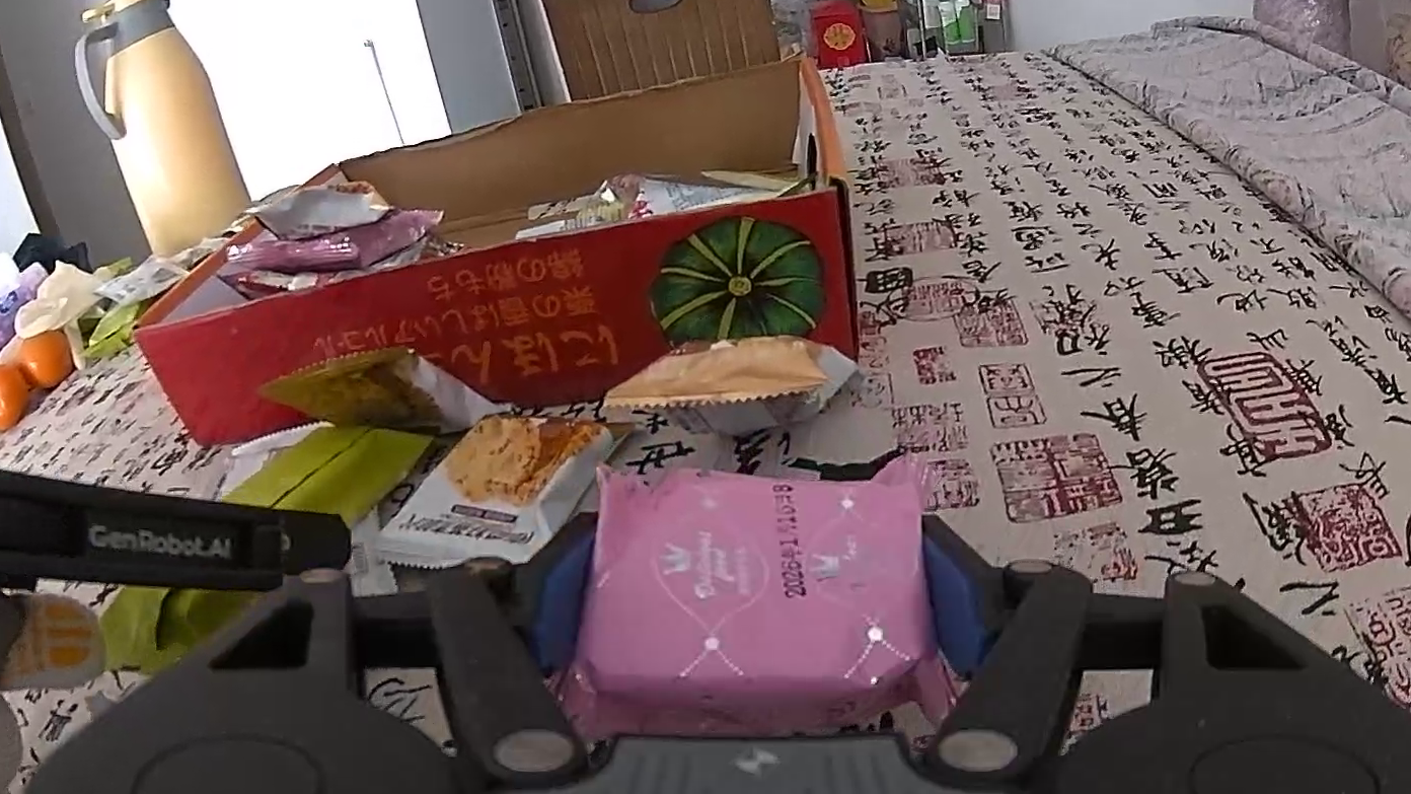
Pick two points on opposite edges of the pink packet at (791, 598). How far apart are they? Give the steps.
Physical size: about 5.5 cm
Edge pixels: (585, 605), (927, 594)
Size in the image = sqrt((927 - 585)^2 + (605 - 594)^2) = 342 px
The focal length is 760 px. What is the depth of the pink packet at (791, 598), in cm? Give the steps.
Depth = focal length * physical size / size in the image = 760 * 5.5 / 342 = 12.2 cm
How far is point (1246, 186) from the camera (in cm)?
35.5
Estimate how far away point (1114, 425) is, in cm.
21.9
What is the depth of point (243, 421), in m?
0.286
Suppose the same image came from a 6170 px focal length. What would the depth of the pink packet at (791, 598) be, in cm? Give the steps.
Depth = focal length * physical size / size in the image = 6170 * 5.5 / 342 = 99.2 cm
